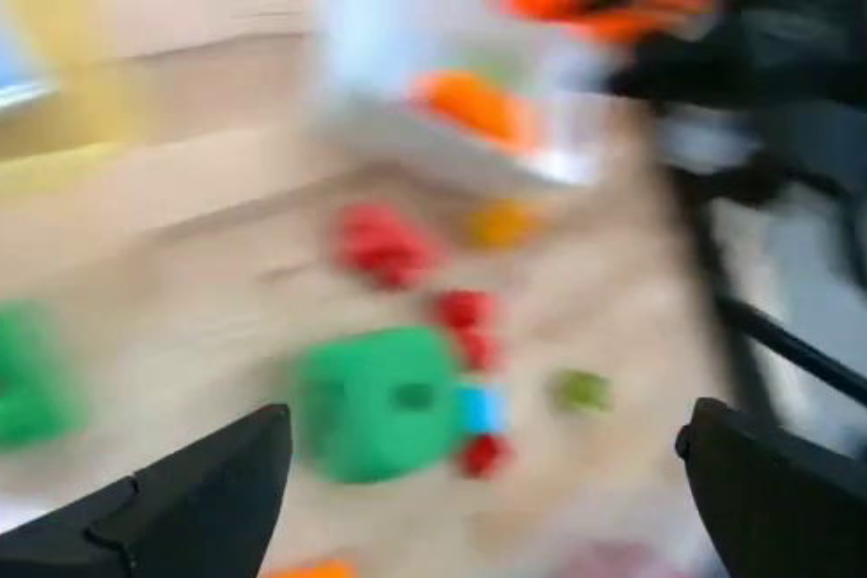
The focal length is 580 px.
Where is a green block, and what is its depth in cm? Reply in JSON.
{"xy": [380, 398], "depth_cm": 30.0}
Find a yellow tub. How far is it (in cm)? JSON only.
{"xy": [32, 149], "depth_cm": 28.6}
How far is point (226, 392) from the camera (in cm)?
32.9
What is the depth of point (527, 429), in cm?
47.1
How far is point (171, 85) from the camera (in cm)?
33.1
